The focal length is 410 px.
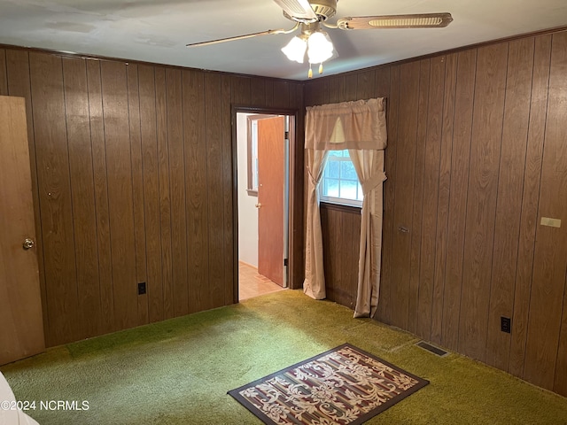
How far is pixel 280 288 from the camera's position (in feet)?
15.3

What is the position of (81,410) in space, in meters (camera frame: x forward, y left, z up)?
(2.46, 1.22, -1.20)

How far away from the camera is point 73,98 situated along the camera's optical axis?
3119mm

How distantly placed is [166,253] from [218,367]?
122 centimetres

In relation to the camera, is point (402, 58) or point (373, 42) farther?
point (402, 58)

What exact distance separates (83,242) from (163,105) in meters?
1.32

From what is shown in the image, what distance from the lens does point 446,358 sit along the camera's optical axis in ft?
10.1

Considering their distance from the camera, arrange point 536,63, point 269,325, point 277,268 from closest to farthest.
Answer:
point 536,63
point 269,325
point 277,268

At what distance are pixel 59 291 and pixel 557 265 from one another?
11.7ft

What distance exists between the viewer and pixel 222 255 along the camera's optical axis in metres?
4.05

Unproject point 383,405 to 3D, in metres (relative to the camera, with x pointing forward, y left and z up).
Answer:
(2.50, -0.61, -1.18)

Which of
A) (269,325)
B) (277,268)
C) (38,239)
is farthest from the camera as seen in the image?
(277,268)

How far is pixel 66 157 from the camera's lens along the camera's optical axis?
10.3 ft

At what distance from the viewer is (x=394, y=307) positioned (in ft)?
11.9

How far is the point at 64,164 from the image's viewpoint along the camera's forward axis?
3.13 m

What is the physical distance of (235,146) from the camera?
3986mm

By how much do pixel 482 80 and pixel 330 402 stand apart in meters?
2.40

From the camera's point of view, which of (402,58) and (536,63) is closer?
(536,63)

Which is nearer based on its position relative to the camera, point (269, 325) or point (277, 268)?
point (269, 325)

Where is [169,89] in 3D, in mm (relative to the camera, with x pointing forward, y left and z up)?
(3541, 989, 1066)

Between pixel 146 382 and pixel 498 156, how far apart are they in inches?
112

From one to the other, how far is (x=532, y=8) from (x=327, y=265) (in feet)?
9.36

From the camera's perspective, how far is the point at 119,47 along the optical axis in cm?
291
